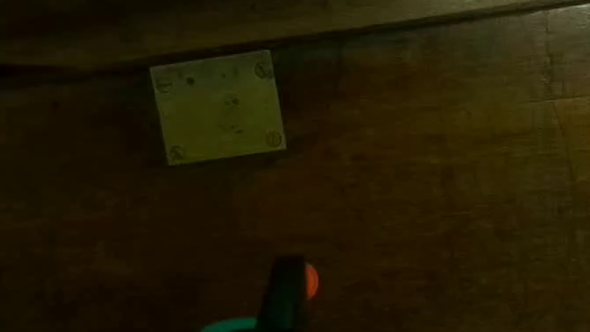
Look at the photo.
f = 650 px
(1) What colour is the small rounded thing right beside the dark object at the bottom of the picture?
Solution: Orange-red.
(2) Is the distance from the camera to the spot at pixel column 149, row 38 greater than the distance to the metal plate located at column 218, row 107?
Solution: Yes.
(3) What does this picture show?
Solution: A dimly lit brown wooden surface with a pale plate screwed onto it, and a dark object with bits of orange and teal at the bottom edge.
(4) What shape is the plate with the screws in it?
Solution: It is roughly rectangular.
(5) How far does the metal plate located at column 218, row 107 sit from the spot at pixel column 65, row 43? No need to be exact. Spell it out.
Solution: Eighty centimetres.
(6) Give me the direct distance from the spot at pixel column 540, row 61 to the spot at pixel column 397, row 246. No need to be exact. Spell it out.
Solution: Sixteen centimetres.
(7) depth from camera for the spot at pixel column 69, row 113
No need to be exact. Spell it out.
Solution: Forty-five centimetres.
